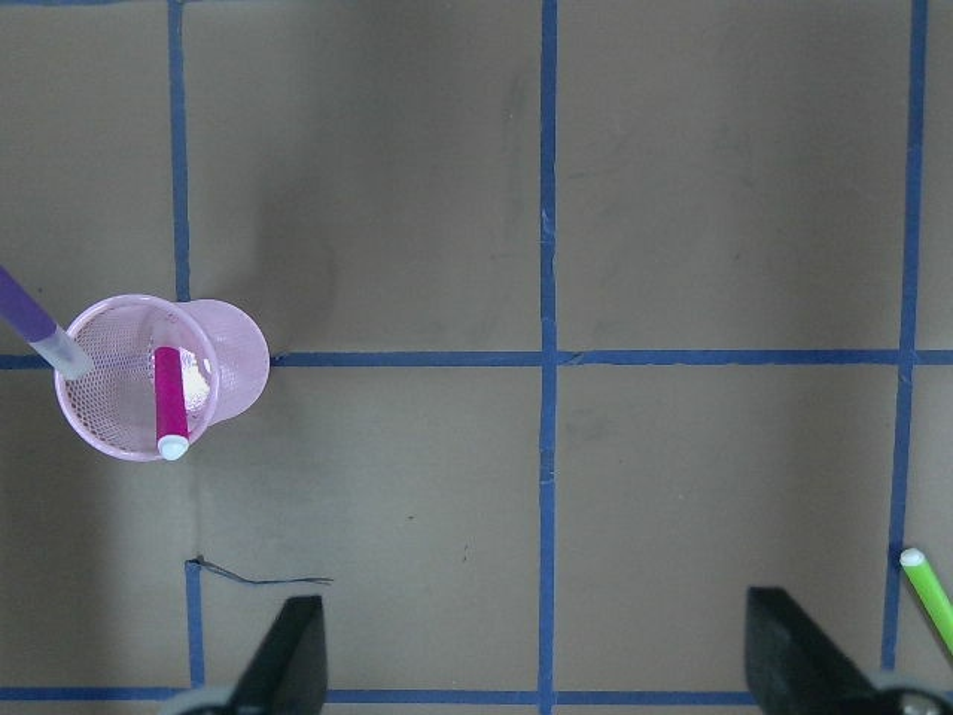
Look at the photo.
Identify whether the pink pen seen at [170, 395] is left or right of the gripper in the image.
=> Should be left.
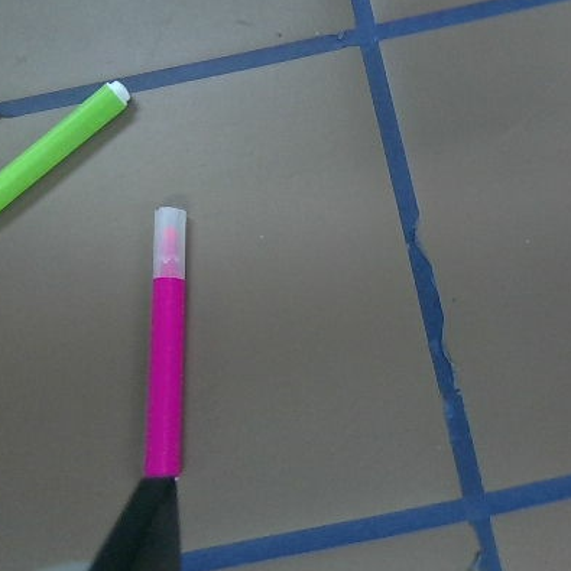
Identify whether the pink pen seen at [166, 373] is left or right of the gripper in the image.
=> Should be left.
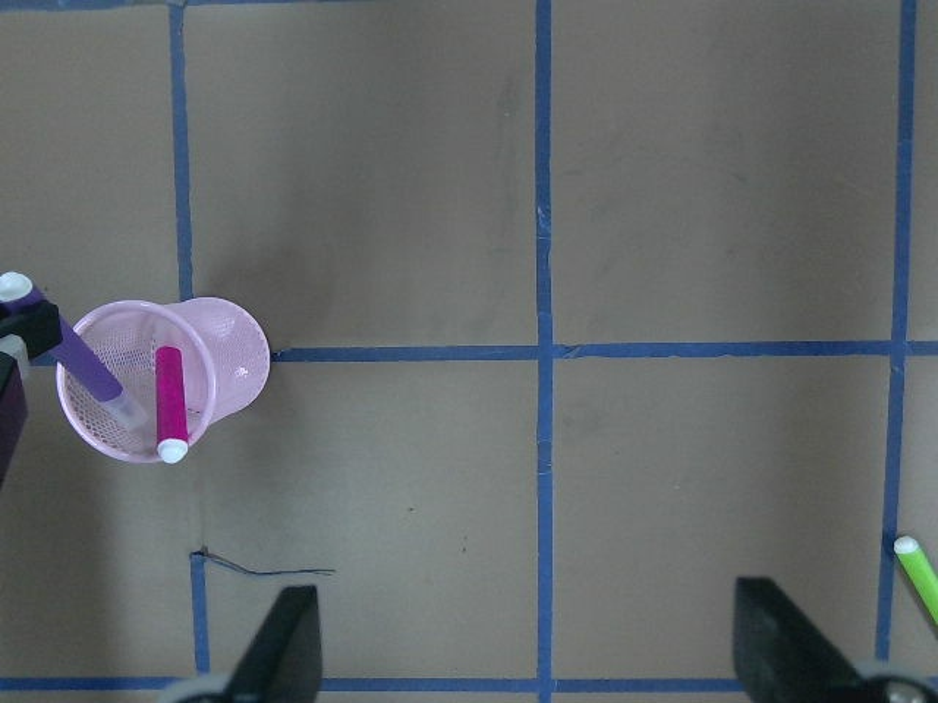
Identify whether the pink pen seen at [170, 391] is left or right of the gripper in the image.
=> Should be left.
